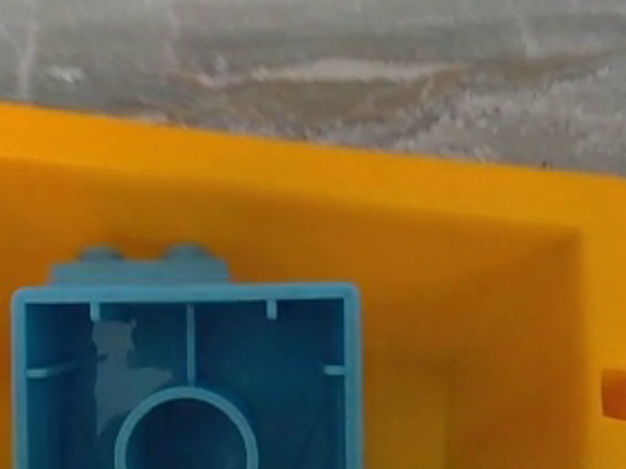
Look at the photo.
Which has the lower depth value, the blue lego seen at (188, 463) or the surface at (552, 329)?
[1] the blue lego seen at (188, 463)
[2] the surface at (552, 329)
Answer: [1]
How far apart are the surface at (552, 329) and the blue lego seen at (188, 463) in real space, point to point?
[1] 4.3 cm
[2] 7.8 cm
Answer: [2]
Give the depth of the surface at (455, 93) relative to the camera.
[1] 39.7 cm
[2] 66.9 cm
[3] 14.0 cm
[4] 23.6 cm
Answer: [4]
Could you work out the distance between the surface at (510, 124) and the surface at (455, 93)?
[1] 3.0 cm
[2] 1.6 cm
Answer: [2]
Depth reading at the surface at (547, 397)?
[1] 22.0 cm
[2] 9.1 cm
[3] 14.1 cm
[4] 34.3 cm
Answer: [3]
Depth of the surface at (111, 20) from the viewer?
[1] 15.2 cm
[2] 36.0 cm
[3] 23.4 cm
Answer: [3]
